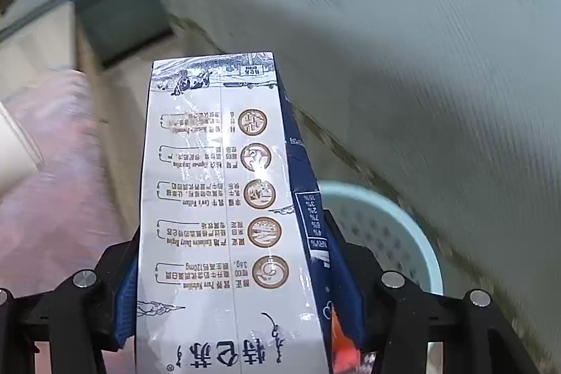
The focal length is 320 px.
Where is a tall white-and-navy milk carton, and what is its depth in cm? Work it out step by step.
Pixel: (229, 224)
Opposite edges: (139, 226), (324, 226)
Apparent size = 324 - 139 = 185 px
Physical size ≈ 5.9 cm
Depth = focal length · physical size / apparent size = 320 · 5.9 / 185 = 10.2 cm
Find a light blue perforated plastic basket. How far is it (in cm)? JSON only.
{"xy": [391, 219], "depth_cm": 33.2}
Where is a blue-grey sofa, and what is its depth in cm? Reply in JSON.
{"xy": [473, 65], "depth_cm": 23.5}
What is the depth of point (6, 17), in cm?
107.1
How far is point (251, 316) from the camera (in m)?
0.078
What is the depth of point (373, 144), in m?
0.389
